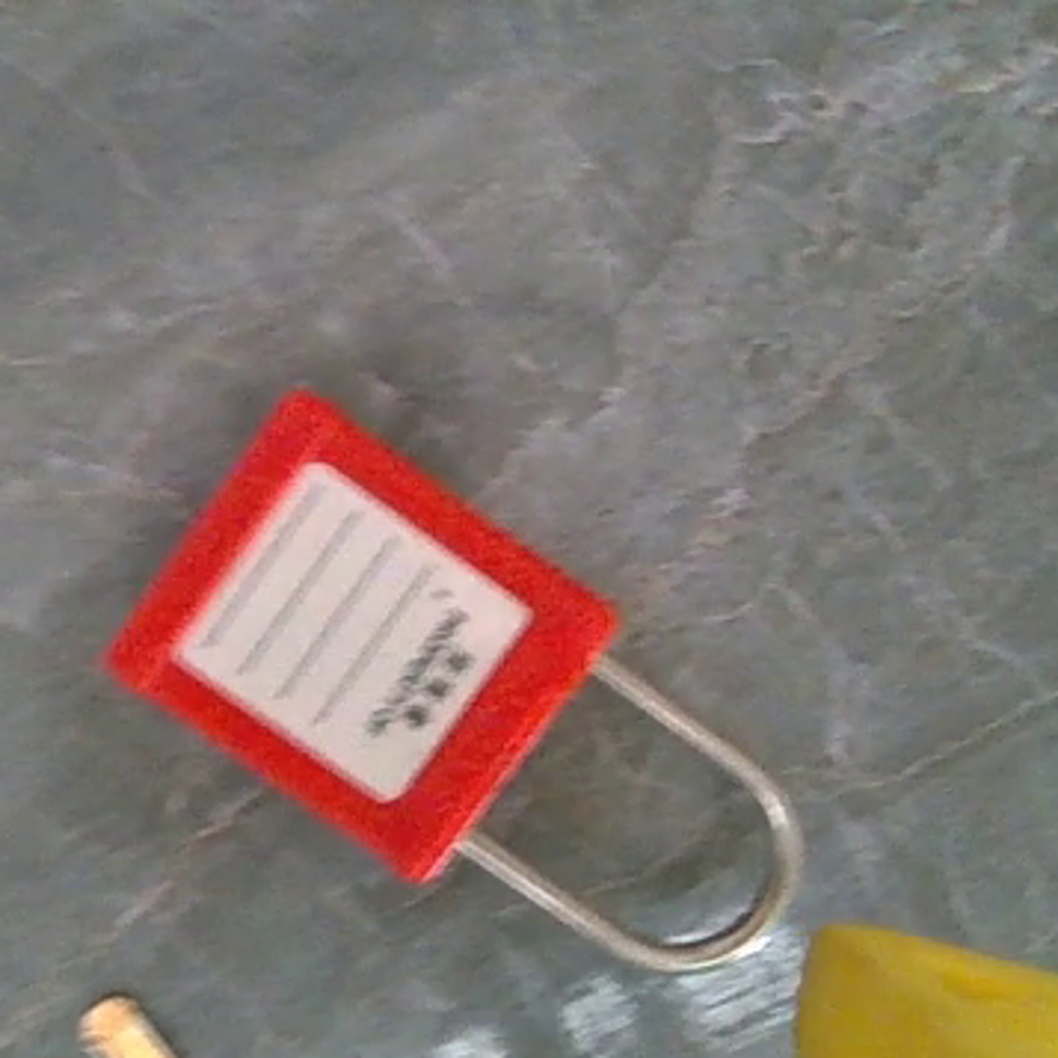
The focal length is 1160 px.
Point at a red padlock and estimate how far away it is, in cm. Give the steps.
Pixel: (339, 623)
Edge pixels: (386, 860), (581, 585)
Size in the image = sqrt((581 - 386)^2 + (860 - 585)^2) = 337 px
Physical size: about 3.8 cm
Distance = focal length * physical size / size in the image = 1160 * 3.8 / 337 = 13.1 cm
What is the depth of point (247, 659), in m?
0.13
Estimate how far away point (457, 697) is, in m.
0.13
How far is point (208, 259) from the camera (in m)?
0.14
